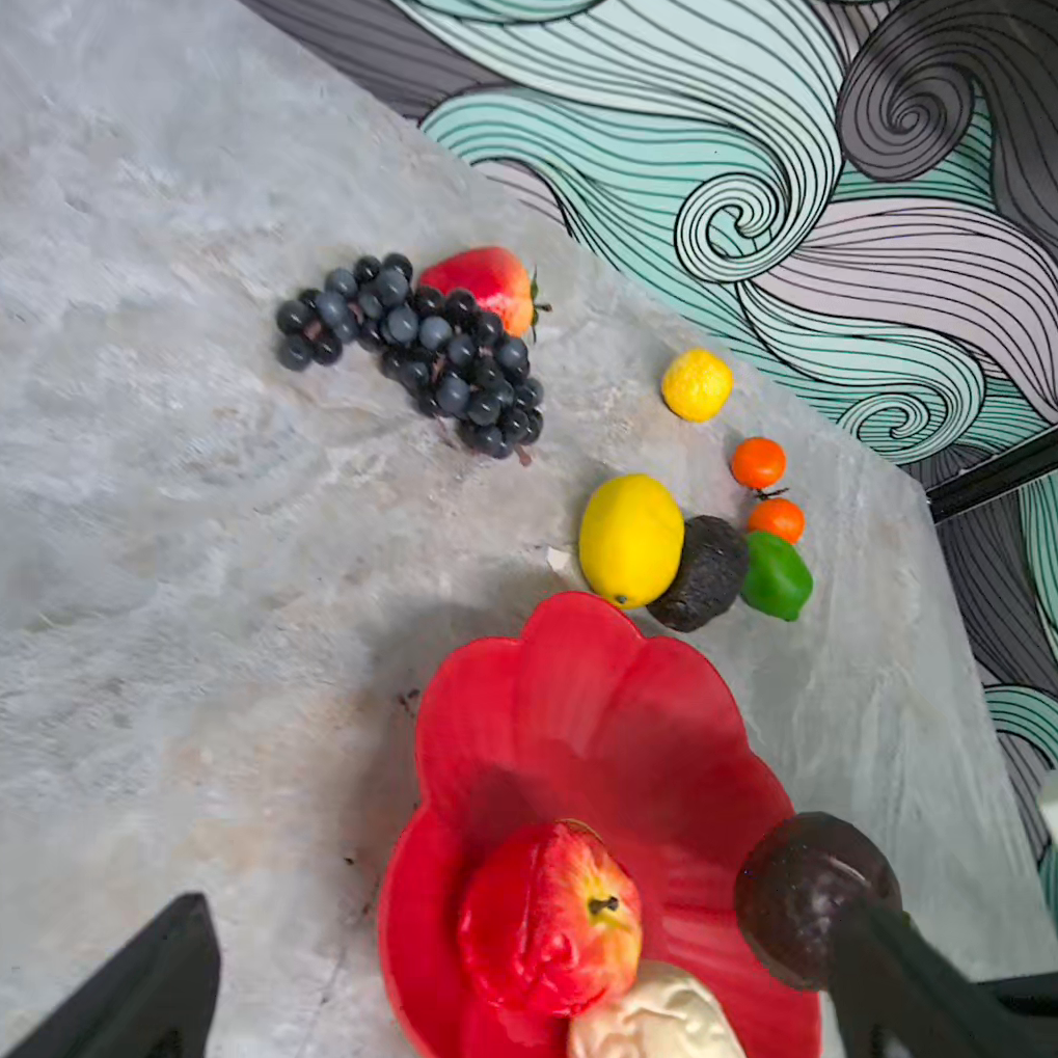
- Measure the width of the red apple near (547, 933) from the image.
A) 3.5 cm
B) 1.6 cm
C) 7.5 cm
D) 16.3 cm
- C) 7.5 cm
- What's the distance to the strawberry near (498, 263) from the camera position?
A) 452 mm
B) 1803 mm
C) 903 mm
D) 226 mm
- A) 452 mm
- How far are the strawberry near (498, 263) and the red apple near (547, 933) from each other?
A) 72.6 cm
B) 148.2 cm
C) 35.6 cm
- C) 35.6 cm
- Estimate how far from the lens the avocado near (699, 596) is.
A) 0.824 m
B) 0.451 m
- B) 0.451 m
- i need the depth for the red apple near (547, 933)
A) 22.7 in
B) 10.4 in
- B) 10.4 in
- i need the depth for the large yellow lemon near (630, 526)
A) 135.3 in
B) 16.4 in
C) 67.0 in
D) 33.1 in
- B) 16.4 in
